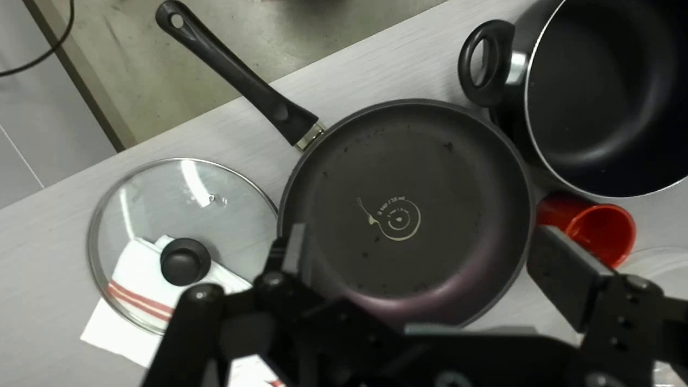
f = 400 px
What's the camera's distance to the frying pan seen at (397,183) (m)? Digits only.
0.510

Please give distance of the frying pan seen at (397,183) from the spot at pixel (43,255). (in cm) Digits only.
46.0

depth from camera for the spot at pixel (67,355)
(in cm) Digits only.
54.6

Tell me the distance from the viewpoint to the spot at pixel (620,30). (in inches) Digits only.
19.0

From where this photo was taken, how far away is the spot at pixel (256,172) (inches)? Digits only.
19.7

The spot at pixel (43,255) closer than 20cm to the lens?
no

